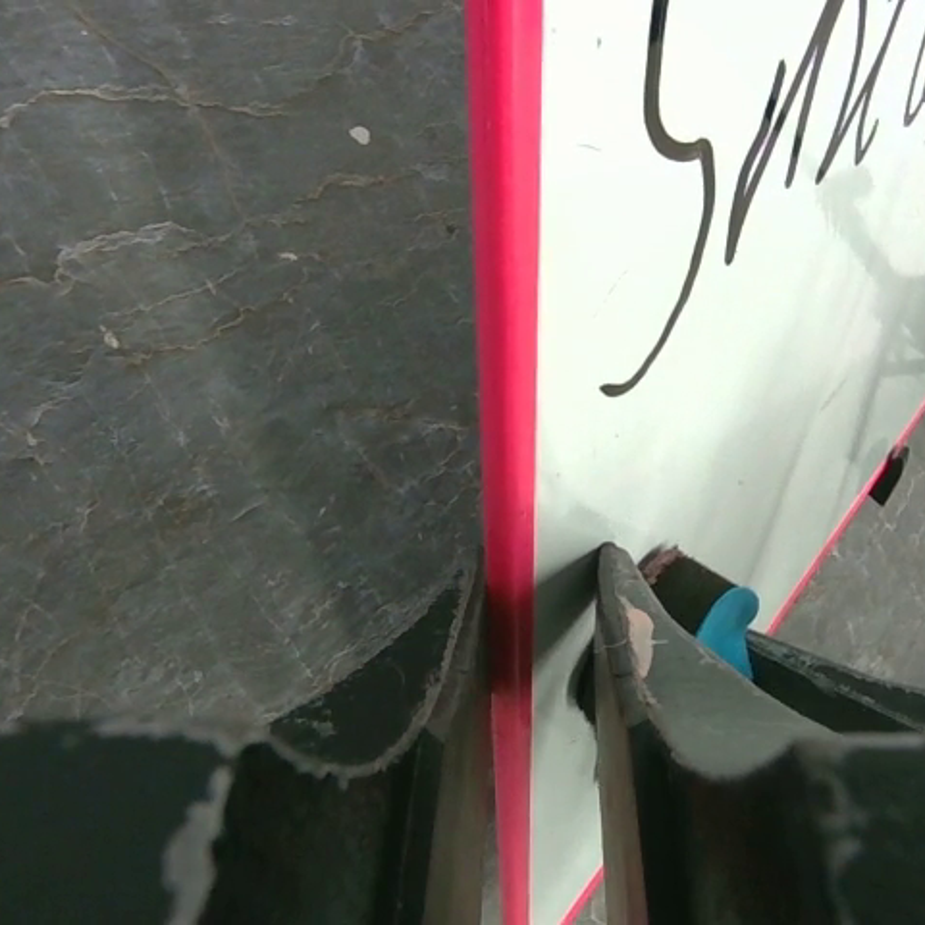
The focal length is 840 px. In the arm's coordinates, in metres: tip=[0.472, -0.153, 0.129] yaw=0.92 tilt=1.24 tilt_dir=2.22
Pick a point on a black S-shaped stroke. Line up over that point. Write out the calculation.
Black S-shaped stroke: at (681, 153)
Where the gripper would land: (297, 615)
Offset right in the picture ≈ -0.016 m (measured parallel to the ground, though from here the point appears right of the landing spot)
Offset up in the picture ≈ 0.049 m
Picture right, in the arm's axes = (cos(yaw), sin(yaw)) = (cos(0.92), sin(0.92)) = (0.606, 0.796)
Picture up, in the arm's axes = (-sin(yaw), cos(yaw)) = (-0.796, 0.606)
Move = offset right · picture right + offset up · picture up = -0.016 · (0.606, 0.796) + 0.049 · (-0.796, 0.606) = (-0.049, 0.017) m
New position = tip + move = (0.472, -0.153) + (-0.049, 0.017) = (0.423, -0.136) m
Distance to move = √((-0.049)² + 0.017²) = 0.052 m
Lined up before moving (within 0.02 m)? 0.052 ≥ 0.02, so no
